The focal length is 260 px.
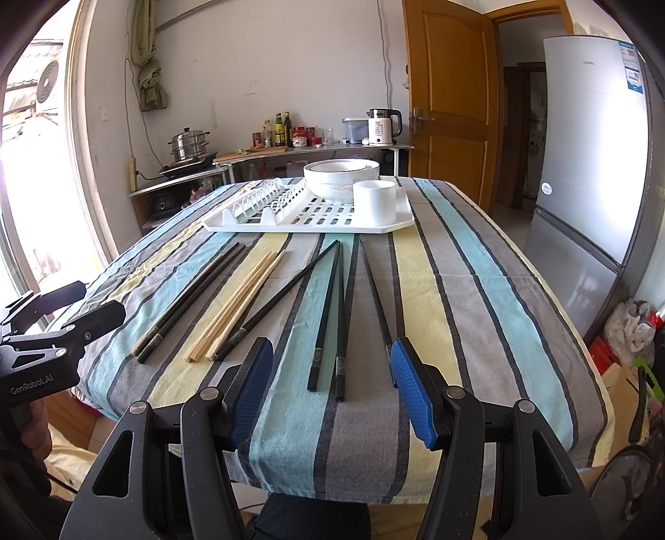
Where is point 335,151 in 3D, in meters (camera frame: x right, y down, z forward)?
(0.037, -0.929, 1.711)

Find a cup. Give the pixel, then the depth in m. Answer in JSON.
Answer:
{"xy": [374, 202], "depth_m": 0.364}

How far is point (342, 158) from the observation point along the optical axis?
171.7 cm

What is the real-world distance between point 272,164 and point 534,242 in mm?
1657

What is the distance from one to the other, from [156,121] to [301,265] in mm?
2083

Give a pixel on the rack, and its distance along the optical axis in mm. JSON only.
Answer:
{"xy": [374, 224], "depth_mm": 384}

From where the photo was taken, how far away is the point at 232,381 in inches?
3.20

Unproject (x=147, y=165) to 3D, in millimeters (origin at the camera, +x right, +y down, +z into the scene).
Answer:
(-1334, -832, 1379)

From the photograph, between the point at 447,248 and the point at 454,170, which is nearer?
the point at 447,248

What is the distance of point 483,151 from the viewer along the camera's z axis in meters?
1.48

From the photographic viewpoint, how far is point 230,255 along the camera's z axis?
35.9cm

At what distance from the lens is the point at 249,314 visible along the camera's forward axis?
251mm

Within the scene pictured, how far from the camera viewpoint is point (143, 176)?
1.35m

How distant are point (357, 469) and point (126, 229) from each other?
1785 mm

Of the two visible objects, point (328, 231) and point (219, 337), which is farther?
point (328, 231)

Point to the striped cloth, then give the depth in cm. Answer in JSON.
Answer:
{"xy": [478, 299], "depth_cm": 25.0}

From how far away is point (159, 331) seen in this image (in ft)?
0.73

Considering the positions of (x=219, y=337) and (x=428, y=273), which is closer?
(x=219, y=337)

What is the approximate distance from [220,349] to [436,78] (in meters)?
1.84

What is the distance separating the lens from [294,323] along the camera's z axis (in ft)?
0.78
